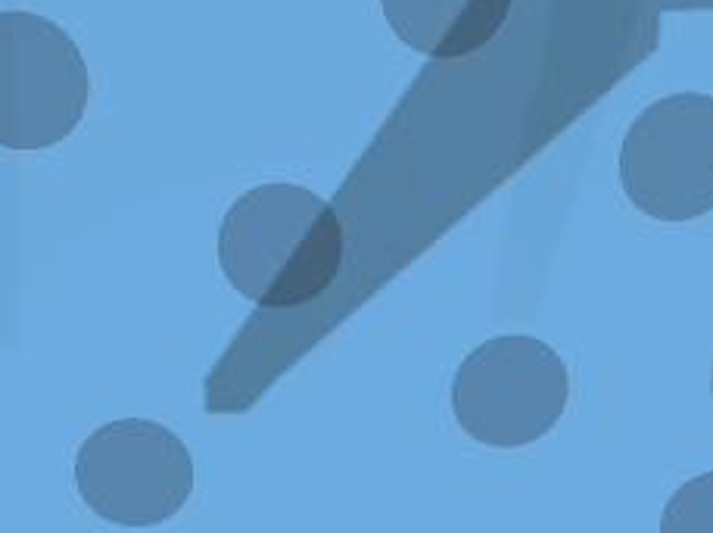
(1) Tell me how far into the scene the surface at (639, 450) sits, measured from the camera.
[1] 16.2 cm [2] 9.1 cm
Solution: [1] 16.2 cm
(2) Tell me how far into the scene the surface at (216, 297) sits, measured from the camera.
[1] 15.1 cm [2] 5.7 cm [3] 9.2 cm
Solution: [1] 15.1 cm
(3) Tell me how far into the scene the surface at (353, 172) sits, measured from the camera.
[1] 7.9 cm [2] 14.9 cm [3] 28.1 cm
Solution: [2] 14.9 cm
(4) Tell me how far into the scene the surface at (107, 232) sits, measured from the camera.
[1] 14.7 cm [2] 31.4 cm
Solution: [1] 14.7 cm
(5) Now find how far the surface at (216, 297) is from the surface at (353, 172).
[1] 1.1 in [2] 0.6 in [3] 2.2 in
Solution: [1] 1.1 in
